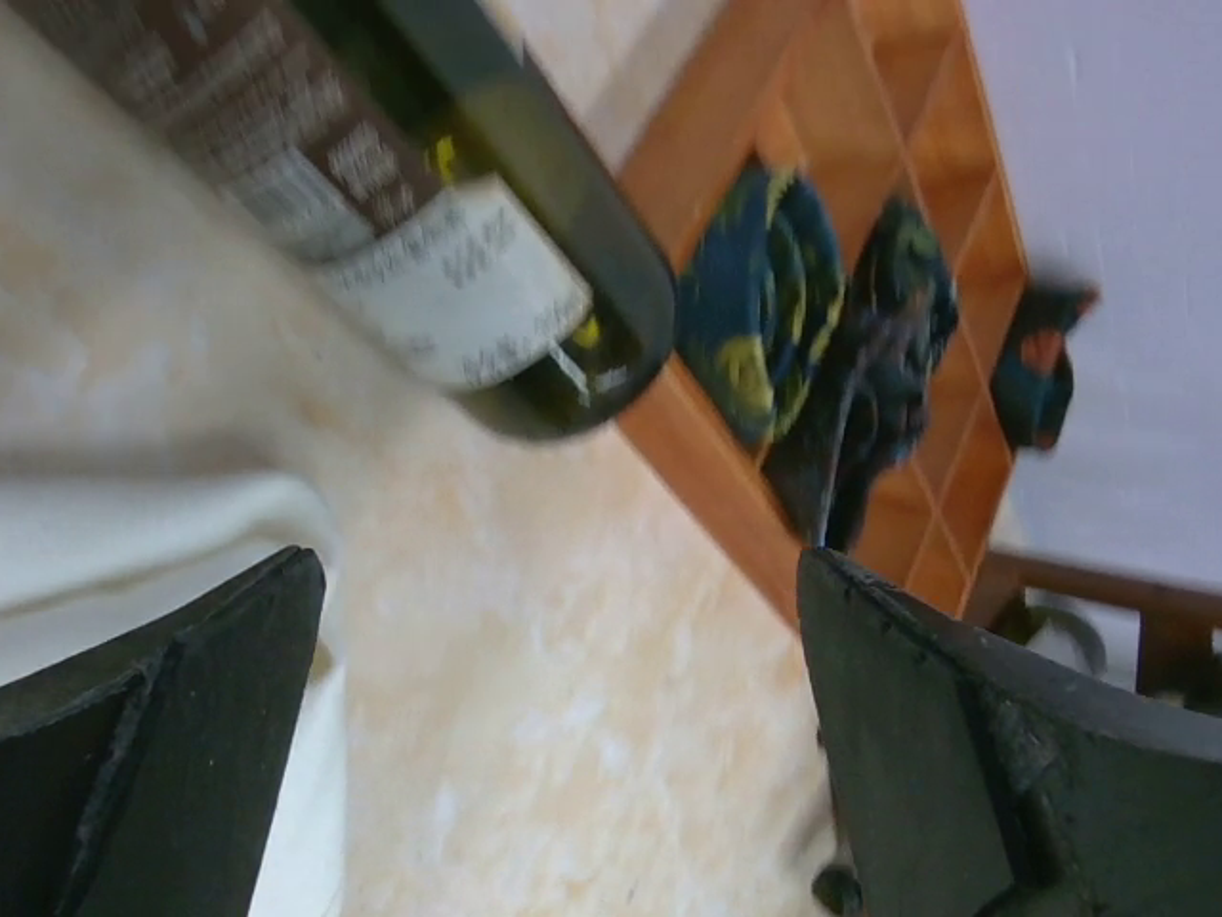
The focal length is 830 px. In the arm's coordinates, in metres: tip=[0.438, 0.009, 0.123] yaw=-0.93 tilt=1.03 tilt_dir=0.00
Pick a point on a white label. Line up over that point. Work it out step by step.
White label: at (466, 291)
Where the gripper would land: (312, 506)
Gap right in the picture ≈ 0.014 m
Gap up in the picture ≈ 0.052 m
Picture right, in the arm's axes = (cos(yaw), sin(yaw)) = (cos(-0.93), sin(-0.93)) = (0.598, -0.802)
Picture up, in the arm's axes = (-sin(yaw), cos(yaw)) = (0.802, 0.598)
Move = gap right × picture right + gap up × picture up = 0.014 × (0.598, -0.802) + 0.052 × (0.802, 0.598) = (0.050, 0.020) m
Goal = tip + move = (0.438, 0.009) + (0.050, 0.020) = (0.488, 0.029) m
Distance to move = √(0.050² + 0.020²) = 0.054 m
Lined up before moving (within 0.02 m)? 0.054 ≥ 0.02, so no
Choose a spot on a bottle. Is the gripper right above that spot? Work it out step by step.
Bottle: at (365, 115)
Where the gripper would land: (312, 506)
Gap right in the picture ≈ -0.015 m, ignoring height (the point only appears right of the landing spot because of the viewpoint)
Gap up in the picture ≈ 0.082 m
Picture right, in the arm's axes = (cos(yaw), sin(yaw)) = (cos(-0.93), sin(-0.93)) = (0.598, -0.802)
Picture up, in the arm's axes = (-sin(yaw), cos(yaw)) = (0.802, 0.598)
Move = gap right × picture right + gap up × picture up = -0.015 × (0.598, -0.802) + 0.082 × (0.802, 0.598) = (0.057, 0.061) m
Goal = tip + move = (0.438, 0.009) + (0.057, 0.061) = (0.495, 0.070) m
Distance to move = √(0.057² + 0.061²) = 0.083 m
Lined up (within 0.02 m)? 0.083 ≥ 0.02, so no
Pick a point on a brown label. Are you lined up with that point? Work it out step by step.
Brown label: at (218, 67)
Where the gripper would land: (312, 506)
Gap right in the picture ≈ -0.038 m
Gap up in the picture ≈ 0.087 m
Picture right, in the arm's axes = (cos(yaw), sin(yaw)) = (cos(-0.93), sin(-0.93)) = (0.598, -0.802)
Picture up, in the arm's axes = (-sin(yaw), cos(yaw)) = (0.802, 0.598)
Move = gap right × picture right + gap up × picture up = -0.038 × (0.598, -0.802) + 0.087 × (0.802, 0.598) = (0.047, 0.083) m
Goal = tip + move = (0.438, 0.009) + (0.047, 0.083) = (0.485, 0.092) m
Distance to move = √(0.047² + 0.083²) = 0.095 m
Lined up (within 0.02 m)? 0.095 ≥ 0.02, so no
